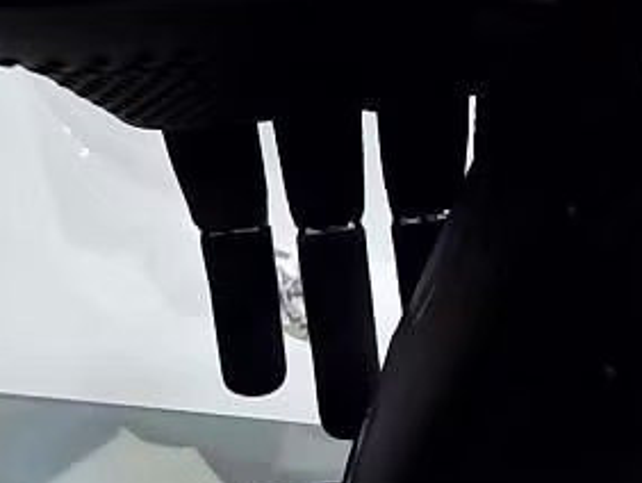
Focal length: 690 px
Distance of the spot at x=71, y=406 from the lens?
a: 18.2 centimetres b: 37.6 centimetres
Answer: a
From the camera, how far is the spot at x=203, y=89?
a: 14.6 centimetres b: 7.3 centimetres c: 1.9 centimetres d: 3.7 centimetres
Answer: b
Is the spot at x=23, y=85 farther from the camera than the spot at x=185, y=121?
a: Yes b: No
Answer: a
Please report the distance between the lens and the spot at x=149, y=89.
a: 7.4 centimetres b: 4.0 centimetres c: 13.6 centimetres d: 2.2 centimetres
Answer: a
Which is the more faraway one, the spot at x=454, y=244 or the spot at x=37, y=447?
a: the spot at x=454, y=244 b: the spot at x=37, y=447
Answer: b
